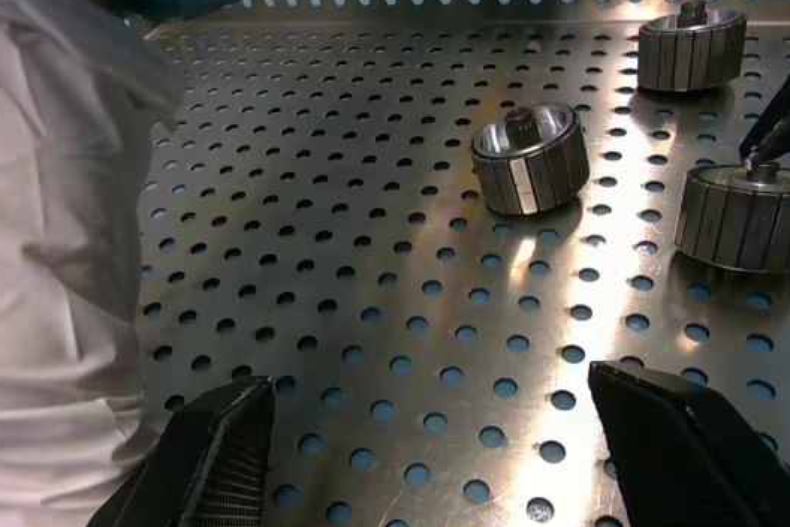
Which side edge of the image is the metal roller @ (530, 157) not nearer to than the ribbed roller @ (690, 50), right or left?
right

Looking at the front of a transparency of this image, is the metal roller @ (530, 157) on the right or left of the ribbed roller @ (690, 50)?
left

